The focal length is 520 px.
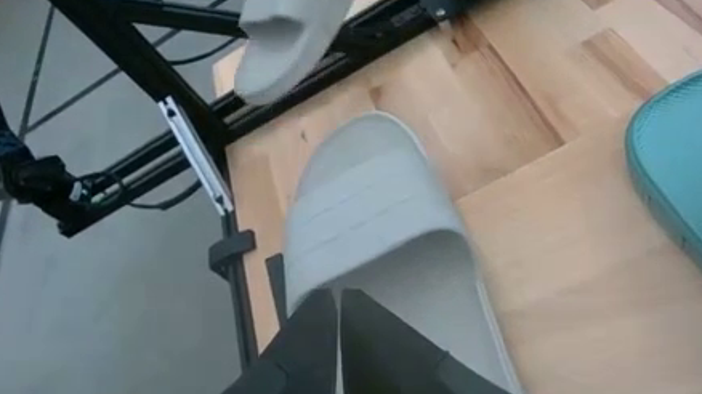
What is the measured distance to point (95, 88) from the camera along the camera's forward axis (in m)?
2.87

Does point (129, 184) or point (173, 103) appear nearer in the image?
point (173, 103)

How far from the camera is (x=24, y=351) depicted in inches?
77.29

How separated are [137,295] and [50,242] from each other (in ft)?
2.47

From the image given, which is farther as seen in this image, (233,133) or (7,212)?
(7,212)

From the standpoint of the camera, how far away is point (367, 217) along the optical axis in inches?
10.50

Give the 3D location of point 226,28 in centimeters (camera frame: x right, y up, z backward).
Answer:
(-13.7, 18.4, -56.0)

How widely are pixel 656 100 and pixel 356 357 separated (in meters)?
0.25

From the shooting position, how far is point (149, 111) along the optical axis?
2473 mm

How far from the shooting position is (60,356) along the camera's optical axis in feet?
6.11

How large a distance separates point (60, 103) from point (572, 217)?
3.36 metres

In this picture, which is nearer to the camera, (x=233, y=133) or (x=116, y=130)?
(x=233, y=133)

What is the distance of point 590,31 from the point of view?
53.5cm

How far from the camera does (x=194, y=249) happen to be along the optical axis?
185.6 cm

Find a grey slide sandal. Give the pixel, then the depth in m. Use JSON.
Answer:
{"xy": [377, 229], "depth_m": 0.259}

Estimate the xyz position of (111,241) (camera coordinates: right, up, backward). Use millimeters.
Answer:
(-1017, -186, -2094)

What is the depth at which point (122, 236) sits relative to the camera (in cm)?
208.0

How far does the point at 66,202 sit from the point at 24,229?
84.98 inches
